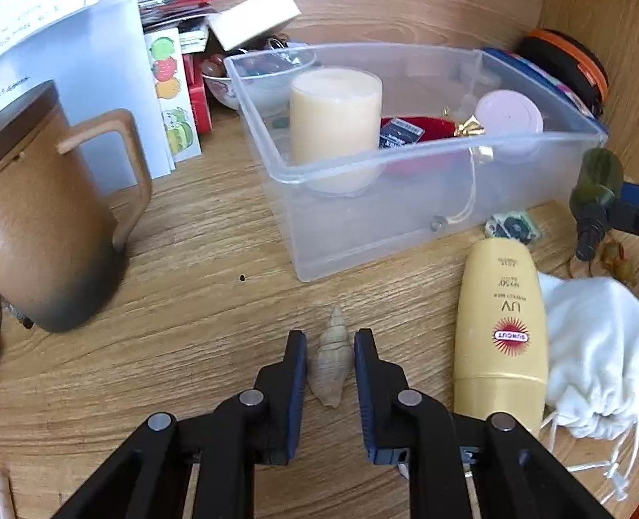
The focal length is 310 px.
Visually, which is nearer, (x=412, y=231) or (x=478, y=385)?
(x=478, y=385)

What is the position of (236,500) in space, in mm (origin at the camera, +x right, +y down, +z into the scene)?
(-16, 46, 43)

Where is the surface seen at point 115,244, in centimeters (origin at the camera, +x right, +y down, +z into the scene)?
(-11.3, -0.9, 14.2)

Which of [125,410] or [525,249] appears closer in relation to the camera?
[125,410]

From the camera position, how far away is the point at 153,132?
0.186m

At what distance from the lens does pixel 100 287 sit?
133 millimetres

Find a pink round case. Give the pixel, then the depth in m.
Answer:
(509, 115), 0.190 m

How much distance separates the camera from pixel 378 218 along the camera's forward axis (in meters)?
0.133

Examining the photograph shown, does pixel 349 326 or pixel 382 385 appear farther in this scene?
pixel 349 326

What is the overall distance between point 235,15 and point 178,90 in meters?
0.083

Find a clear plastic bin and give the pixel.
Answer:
(432, 160)

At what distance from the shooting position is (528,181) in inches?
6.24

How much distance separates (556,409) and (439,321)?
0.075 meters

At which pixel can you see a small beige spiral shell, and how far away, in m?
(331, 364), 0.122 m

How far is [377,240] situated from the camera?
0.149 m

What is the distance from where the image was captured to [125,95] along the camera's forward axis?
0.513 feet

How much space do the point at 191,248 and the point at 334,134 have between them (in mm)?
103

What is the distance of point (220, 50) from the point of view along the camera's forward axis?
207mm

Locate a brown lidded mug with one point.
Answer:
(34, 220)

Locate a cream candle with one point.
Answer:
(335,113)

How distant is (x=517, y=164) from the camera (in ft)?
0.449

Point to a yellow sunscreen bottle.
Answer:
[502, 329]
